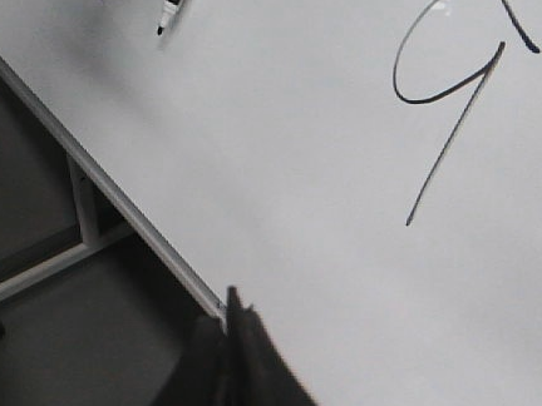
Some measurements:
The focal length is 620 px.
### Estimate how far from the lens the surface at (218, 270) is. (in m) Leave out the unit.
0.533

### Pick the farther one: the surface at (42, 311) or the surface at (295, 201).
surface at (42, 311)

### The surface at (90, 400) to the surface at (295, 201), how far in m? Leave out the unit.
0.921

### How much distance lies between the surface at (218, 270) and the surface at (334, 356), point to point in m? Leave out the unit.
0.126

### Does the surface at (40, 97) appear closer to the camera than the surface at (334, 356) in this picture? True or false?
False

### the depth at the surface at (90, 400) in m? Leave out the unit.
1.223

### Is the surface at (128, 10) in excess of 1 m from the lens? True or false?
False

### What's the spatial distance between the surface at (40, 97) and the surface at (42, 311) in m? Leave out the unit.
0.790

